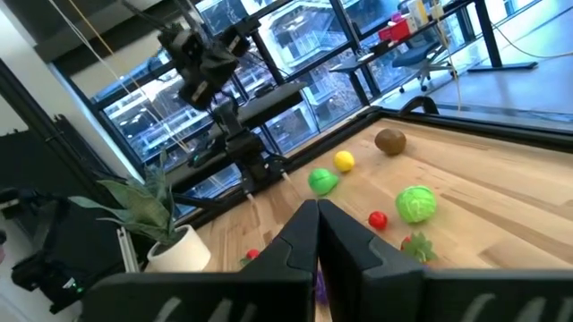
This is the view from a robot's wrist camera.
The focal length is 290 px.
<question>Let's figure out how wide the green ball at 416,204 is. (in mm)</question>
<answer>48</answer>
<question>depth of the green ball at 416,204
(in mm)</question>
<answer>362</answer>
